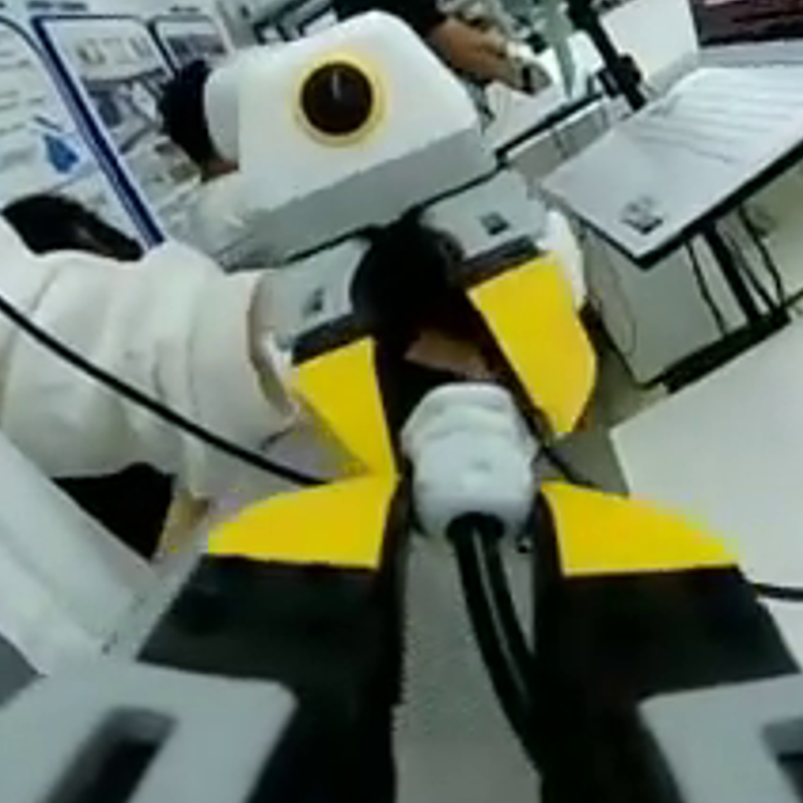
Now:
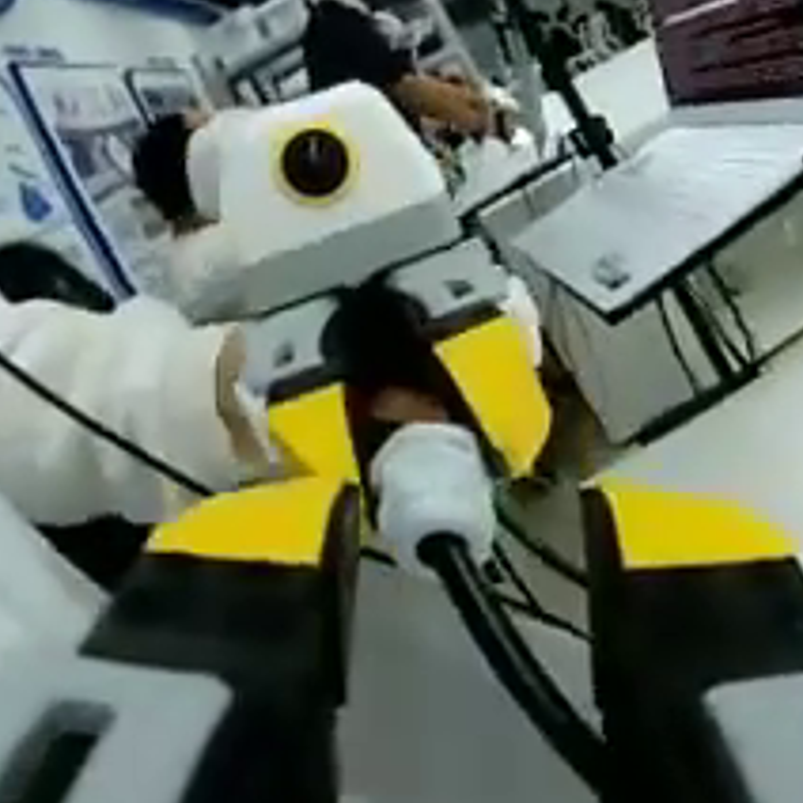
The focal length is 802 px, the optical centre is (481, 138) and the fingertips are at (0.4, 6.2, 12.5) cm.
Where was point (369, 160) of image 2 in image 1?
[395, 94]
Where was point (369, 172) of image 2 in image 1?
[395, 106]
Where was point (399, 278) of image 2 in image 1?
[432, 215]
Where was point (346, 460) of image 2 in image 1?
[377, 428]
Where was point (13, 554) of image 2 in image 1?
[37, 517]
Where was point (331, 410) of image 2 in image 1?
[360, 368]
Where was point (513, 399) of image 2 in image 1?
[552, 348]
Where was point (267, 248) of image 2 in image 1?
[294, 189]
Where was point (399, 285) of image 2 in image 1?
[432, 223]
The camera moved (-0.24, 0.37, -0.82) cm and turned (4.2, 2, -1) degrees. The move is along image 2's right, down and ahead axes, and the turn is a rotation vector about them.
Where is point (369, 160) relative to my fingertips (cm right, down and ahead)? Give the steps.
Same point in image 1: (395, 94)
Lens distortion: small
Without the rotation = (395, 94) rotated by (-4.2, -2, 1) degrees = (367, 151)
Shift in y = 151 - 160 = -9 px, too small to triangulate
Depth ≈ 26.2 cm
Right of the camera = (x - centre x) * depth / focal length = (369 - 481) * 26.2 / 802 = -3.7 cm
Down from the camera = (y - centre y) * depth / focal length = (160 - 138) * 26.2 / 802 = 0.7 cm
Offset = (right, down, depth) - fingertips = (-3.7, 0.7, 26.2) - (0.4, 6.2, 12.5) = (-4.1, -5.5, 13.7) cm
Between the fingers? no
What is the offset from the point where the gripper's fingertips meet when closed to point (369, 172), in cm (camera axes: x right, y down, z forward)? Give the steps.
Same point in image 1: (395, 106)
Lens distortion: small
Without the rotation = (395, 106) rotated by (-4.2, -2, 1) degrees = (367, 163)
Shift in y = 163 - 172 = -9 px, too small to triangulate
Depth ≈ 26.2 cm
Right of the camera = (x - centre x) * depth / focal length = (369 - 481) * 26.2 / 802 = -3.7 cm
Down from the camera = (y - centre y) * depth / focal length = (172 - 138) * 26.2 / 802 = 1.1 cm
Offset = (right, down, depth) - fingertips = (-3.7, 1.1, 26.2) - (0.4, 6.2, 12.5) = (-4.1, -5.1, 13.7) cm
Between the fingers? no
